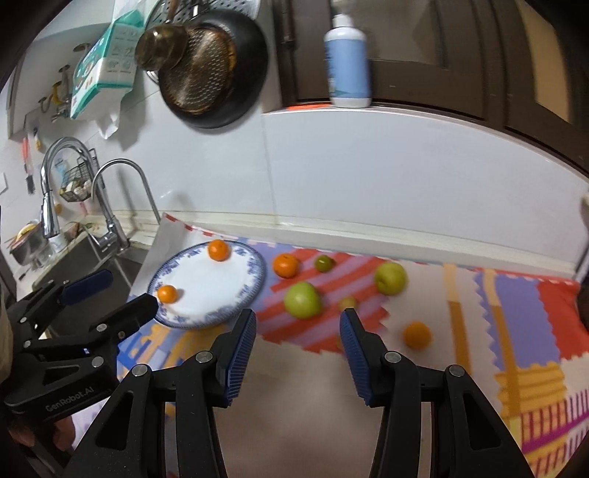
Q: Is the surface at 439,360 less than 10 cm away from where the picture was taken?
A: no
